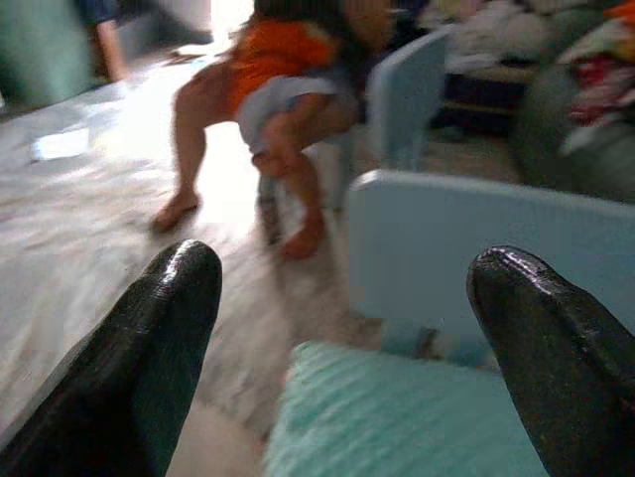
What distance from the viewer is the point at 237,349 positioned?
990mm

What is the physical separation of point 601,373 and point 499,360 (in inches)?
1.26

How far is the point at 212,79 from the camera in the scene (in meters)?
1.100

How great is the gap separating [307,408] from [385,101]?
0.516 meters

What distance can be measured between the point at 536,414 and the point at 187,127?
3.901 feet

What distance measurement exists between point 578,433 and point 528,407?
0.045ft

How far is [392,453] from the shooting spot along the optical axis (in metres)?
0.387

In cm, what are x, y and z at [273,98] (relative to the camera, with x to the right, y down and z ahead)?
(-12.0, -34.0, 100.6)

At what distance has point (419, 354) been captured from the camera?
533 mm

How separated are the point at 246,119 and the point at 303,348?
0.700 metres

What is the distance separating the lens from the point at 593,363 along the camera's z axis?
6.2 cm

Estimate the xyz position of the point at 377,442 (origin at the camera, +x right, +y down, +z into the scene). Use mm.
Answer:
(54, 201, 396)

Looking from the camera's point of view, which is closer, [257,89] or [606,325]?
[606,325]

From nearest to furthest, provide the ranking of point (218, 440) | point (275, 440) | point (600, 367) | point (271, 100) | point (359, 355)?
1. point (600, 367)
2. point (275, 440)
3. point (359, 355)
4. point (218, 440)
5. point (271, 100)

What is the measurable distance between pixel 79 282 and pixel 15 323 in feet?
0.558

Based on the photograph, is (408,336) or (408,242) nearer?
(408,242)

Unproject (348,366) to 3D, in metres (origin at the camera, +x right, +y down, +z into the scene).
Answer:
(0.031, 0.151, 0.474)

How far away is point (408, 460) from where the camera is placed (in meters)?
0.382

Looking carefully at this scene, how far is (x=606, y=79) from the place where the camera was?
1.156 metres

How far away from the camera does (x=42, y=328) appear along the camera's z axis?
3.279ft

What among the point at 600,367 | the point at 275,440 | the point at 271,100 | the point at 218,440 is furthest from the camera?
the point at 271,100

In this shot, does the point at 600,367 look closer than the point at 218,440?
Yes

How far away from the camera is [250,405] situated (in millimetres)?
890
